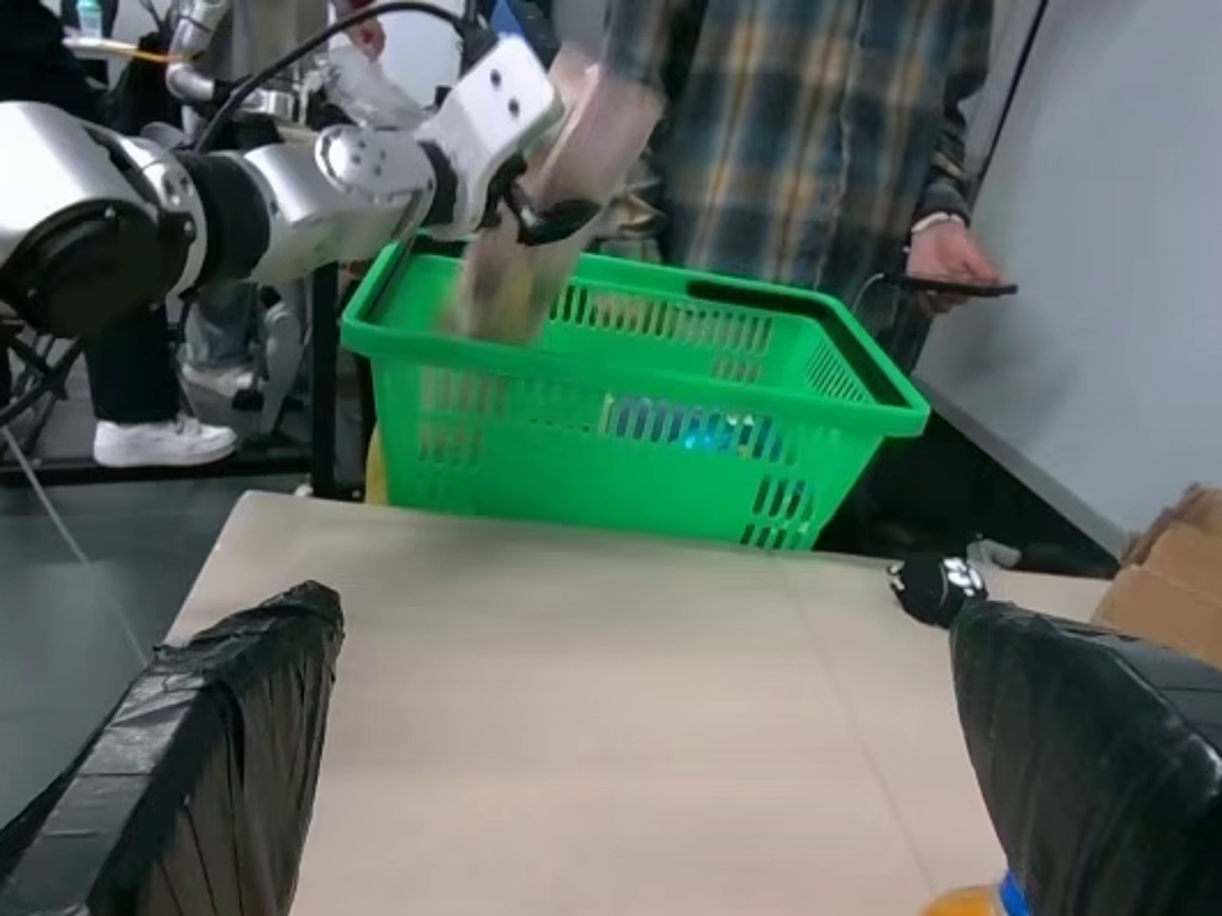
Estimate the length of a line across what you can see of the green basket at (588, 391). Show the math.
Actual span ≈ 36.8 cm
Edges: (373, 367), (921, 430)
Span in pixels = √((921 − 373)² + (430 − 367)²) = 552 px
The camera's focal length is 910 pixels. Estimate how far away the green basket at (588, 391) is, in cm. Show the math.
Depth = focal length × actual span / span in pixels = 910 × 36.8 / 552 = 60.7 cm
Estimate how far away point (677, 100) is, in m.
0.928
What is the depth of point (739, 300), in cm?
82.8
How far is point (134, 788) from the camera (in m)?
0.059
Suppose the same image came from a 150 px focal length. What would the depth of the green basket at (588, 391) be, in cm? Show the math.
Depth = focal length × actual span / span in pixels = 150 × 36.8 / 552 = 10.0 cm
